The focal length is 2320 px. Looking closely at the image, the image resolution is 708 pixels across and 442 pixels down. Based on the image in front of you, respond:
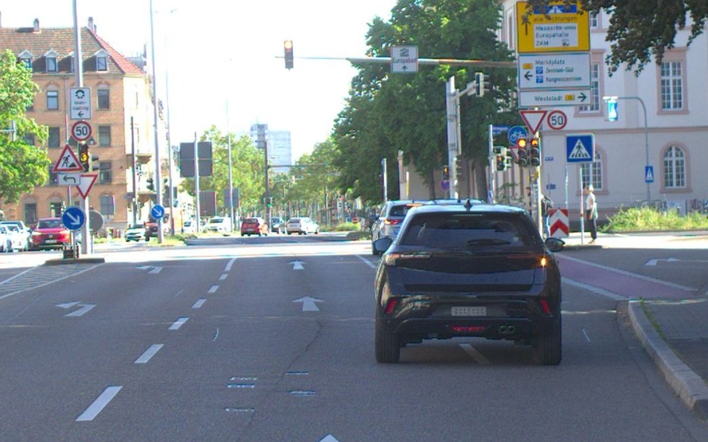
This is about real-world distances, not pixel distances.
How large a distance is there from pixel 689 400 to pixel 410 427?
3.32 m

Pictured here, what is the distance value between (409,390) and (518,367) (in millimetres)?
3007

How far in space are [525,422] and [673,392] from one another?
2.93m

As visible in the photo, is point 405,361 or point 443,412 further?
point 405,361

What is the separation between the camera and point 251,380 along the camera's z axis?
19.8 meters

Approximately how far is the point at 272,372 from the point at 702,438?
20.3 feet

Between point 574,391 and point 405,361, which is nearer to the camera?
point 574,391

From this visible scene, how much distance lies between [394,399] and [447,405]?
0.49 m

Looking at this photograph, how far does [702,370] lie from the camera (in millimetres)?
19669

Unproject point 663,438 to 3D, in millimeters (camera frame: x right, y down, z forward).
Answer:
(2030, 1425, 15257)

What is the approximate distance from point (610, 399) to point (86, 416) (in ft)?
13.9

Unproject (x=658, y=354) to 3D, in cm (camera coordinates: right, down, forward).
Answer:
(308, 134, 2342)

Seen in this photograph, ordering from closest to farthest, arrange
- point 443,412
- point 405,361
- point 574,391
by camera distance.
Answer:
point 443,412 < point 574,391 < point 405,361

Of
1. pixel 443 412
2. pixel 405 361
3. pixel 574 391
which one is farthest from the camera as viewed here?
pixel 405 361

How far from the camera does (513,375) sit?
67.0 feet

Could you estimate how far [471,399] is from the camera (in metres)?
18.1

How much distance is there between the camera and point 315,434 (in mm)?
15432

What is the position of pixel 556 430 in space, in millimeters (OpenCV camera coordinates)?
(1379, 1413, 15765)

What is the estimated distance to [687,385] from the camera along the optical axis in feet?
64.4

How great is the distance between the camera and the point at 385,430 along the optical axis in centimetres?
1565

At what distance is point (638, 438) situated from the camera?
50.1ft

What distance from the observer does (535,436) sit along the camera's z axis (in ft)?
50.4
